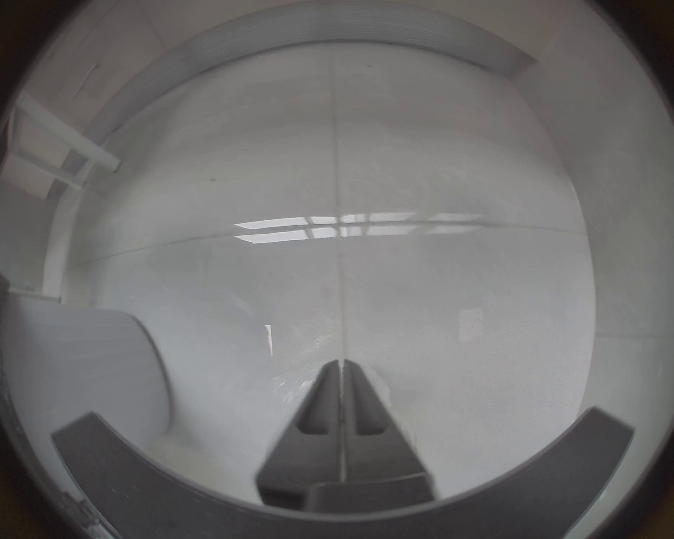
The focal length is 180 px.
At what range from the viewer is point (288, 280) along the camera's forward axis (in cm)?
15.4

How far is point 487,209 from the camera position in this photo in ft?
0.518

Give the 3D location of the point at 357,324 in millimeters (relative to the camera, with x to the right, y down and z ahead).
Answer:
(17, 46, 149)

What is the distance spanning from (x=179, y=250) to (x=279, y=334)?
0.145 metres

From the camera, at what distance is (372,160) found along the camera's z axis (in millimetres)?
165

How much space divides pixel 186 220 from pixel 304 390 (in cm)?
21.4

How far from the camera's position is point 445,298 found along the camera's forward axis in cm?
15.0

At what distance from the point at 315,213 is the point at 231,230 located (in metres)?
0.085

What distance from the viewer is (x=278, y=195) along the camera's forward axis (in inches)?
6.41

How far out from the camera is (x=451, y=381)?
140 millimetres

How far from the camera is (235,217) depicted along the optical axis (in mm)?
161

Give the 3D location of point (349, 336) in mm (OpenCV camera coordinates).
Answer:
(10, 56, 148)

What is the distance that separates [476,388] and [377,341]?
0.405ft

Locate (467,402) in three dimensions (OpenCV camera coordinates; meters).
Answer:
(0.132, 0.135, 0.135)

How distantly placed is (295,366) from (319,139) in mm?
226

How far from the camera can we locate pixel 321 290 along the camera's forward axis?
0.502ft

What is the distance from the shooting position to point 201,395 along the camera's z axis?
5.50 inches

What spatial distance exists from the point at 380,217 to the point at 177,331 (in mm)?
240
